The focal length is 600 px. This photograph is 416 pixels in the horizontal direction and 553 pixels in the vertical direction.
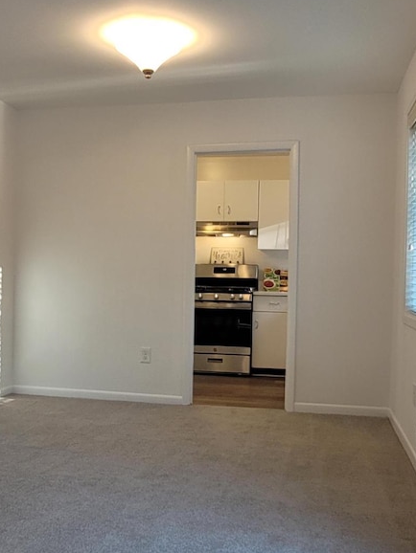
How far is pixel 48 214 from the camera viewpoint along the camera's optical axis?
4.89 metres

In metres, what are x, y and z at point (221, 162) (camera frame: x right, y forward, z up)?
(0.15, 6.75, 1.29)

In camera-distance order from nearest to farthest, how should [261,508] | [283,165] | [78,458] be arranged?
[261,508] → [78,458] → [283,165]

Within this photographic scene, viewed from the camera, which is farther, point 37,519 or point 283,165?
point 283,165

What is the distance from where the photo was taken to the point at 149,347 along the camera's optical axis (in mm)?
4735

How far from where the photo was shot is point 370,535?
2.37 metres

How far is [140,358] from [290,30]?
2.66 metres

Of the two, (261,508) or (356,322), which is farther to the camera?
(356,322)

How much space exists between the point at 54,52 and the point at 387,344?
3060 mm

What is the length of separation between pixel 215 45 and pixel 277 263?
338 cm

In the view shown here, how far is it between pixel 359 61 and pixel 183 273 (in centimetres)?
196

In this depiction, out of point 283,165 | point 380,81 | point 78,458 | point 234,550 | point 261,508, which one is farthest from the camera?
point 283,165

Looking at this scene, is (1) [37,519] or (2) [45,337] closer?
(1) [37,519]

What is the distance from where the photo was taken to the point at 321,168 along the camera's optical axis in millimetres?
4530

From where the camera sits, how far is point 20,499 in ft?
8.40

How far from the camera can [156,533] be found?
7.56ft

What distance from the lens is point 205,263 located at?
669 centimetres

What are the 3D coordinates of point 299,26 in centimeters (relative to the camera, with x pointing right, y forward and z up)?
(50, 330, 137)

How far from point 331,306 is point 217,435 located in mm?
1375

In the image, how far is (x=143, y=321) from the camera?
4.75 meters

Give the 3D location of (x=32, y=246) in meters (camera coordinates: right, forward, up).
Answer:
(-1.47, 4.92, 0.25)

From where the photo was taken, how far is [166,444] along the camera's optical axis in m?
3.54

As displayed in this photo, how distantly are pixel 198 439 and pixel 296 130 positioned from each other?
7.90 feet
